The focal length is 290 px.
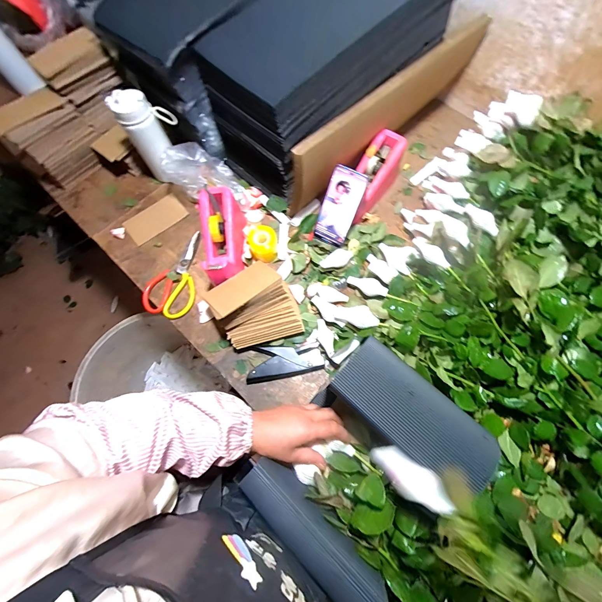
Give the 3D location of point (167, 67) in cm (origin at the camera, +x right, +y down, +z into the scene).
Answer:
(-23.7, -41.6, 51.9)

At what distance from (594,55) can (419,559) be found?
0.954 meters

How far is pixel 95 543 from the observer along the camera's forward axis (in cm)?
22.1

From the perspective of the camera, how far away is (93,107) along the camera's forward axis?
72.0 cm

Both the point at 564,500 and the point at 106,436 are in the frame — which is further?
the point at 564,500

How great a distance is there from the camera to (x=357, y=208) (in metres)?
0.608

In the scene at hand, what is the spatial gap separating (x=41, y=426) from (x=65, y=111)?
71.8 centimetres

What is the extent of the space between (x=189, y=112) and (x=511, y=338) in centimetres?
75.1

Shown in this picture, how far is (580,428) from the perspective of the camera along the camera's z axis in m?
0.443

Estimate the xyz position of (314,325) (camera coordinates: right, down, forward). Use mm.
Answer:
(29, 51, 608)

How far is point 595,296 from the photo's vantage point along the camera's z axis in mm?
523

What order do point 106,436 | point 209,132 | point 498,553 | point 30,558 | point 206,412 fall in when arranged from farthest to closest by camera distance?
point 209,132 → point 206,412 → point 106,436 → point 498,553 → point 30,558

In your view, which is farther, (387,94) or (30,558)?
(387,94)

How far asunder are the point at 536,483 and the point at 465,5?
1.001 meters

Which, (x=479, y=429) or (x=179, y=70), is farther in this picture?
(x=179, y=70)

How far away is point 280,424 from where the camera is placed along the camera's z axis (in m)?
0.431

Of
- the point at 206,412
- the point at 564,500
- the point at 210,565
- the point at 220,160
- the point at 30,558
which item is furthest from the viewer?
the point at 220,160

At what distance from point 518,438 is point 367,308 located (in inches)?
13.64

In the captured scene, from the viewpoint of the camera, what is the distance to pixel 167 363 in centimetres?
132.0

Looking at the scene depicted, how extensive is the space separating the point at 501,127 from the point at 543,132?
0.291ft

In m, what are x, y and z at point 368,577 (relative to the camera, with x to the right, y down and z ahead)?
(0.087, 0.356, 0.376)

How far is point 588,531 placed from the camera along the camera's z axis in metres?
0.477

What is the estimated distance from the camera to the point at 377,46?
56.8 centimetres
